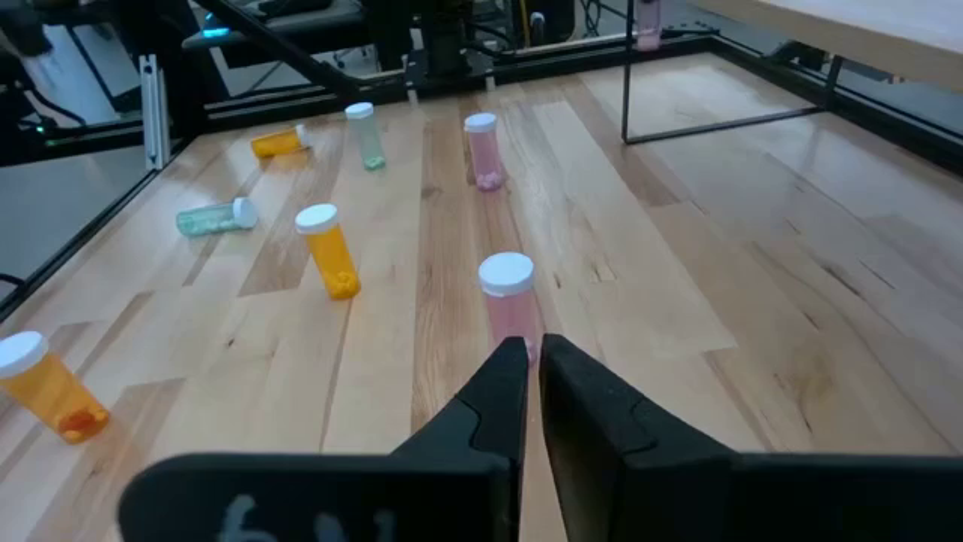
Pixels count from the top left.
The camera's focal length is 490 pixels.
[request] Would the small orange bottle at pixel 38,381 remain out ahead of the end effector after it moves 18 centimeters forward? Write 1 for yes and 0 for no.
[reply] 0
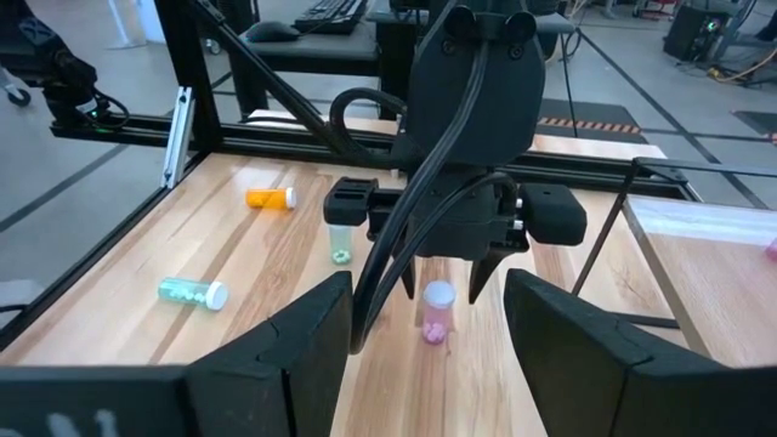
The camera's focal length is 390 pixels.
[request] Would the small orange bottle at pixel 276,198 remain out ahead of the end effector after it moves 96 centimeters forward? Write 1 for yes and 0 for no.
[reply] 0
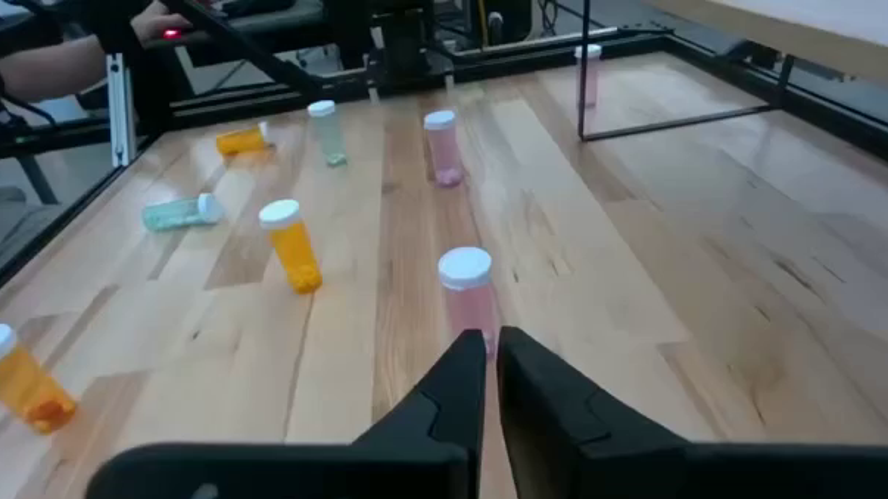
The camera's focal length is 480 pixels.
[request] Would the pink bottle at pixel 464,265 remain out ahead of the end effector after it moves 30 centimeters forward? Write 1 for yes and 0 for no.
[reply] 0
